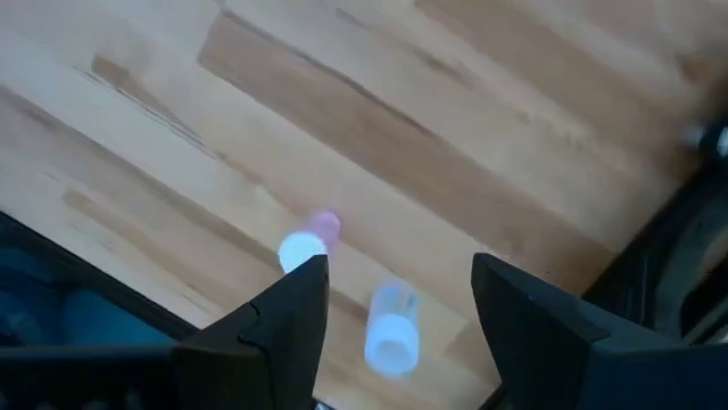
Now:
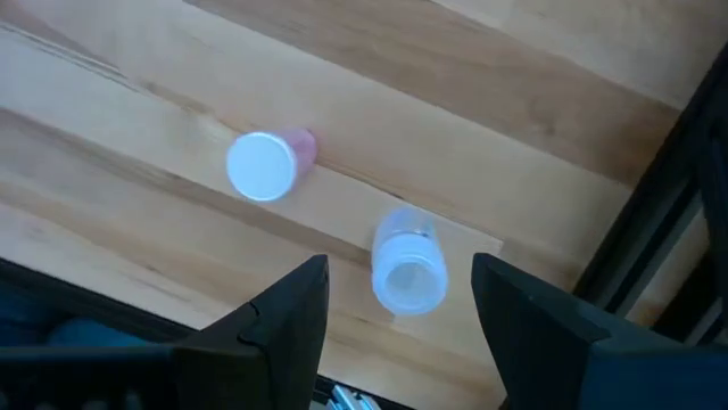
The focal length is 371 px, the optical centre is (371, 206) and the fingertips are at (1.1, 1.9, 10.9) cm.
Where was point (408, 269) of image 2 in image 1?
[390, 344]
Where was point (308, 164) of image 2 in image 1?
[332, 238]
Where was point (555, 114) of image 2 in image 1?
[523, 238]
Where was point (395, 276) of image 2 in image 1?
[380, 346]
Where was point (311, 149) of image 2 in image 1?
[336, 228]
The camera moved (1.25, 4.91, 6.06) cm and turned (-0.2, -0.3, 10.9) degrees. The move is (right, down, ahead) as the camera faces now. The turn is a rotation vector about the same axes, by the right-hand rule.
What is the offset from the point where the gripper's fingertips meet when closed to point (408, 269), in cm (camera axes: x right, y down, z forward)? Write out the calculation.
In image 1: (390, 344)
Lens distortion: small
Corrected for the turn = (390, 344) rotated by (0.2, 0.3, -10.9) degrees = (418, 336)
Parallax in y = 336 − 269 = 67 px
Pixels from centre = 336 − 206 = 130 px
Depth = (focal length × move down − pixels from centre × move ahead) / parallax = (371 × 4.91 − 130 × 6.06) / 67 = (1821.61 − 787.8) / 67 = 1033.81 / 67 = 15.4 cm
Right of the camera = (x − centre x) × depth / focal length = (408 − 371) × 15.4 / 371 = 1.5 cm
Down from the camera = (y − centre y) × depth / focal length = (269 − 206) × 15.4 / 371 = 2.6 cm
From the fingertips = (right, down, depth) − fingertips = (1.5, 2.6, 15.4) − (1.1, 1.9, 10.9) = (0.4, 0.7, 4.5) cm
Between the fingers? no
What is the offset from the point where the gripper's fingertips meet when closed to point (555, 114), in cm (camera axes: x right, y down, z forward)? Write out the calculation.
In image 1: (523, 238)
Lens distortion: small
Corrected for the turn = (523, 238) rotated by (0.2, 0.3, -10.9) degrees = (528, 207)
Parallax in y = 207 − 114 = 93 px
Pixels from centre = 207 − 206 = 1 px
Depth = (focal length × move down − pixels from centre × move ahead) / parallax = (371 × 4.91 − 1 × 6.06) / 93 = (1821.61 − 6.06) / 93 = 1815.55 / 93 = 19.5 cm
Right of the camera = (x − centre x) × depth / focal length = (555 − 371) × 19.5 / 371 = 9.7 cm
Down from the camera = (y − centre y) × depth / focal length = (114 − 206) × 19.5 / 371 = -4.8 cm
From the fingertips = (right, down, depth) − fingertips = (9.7, -4.8, 19.5) − (1.1, 1.9, 10.9) = (8.6, -6.7, 8.6) cm
Between the fingers? no
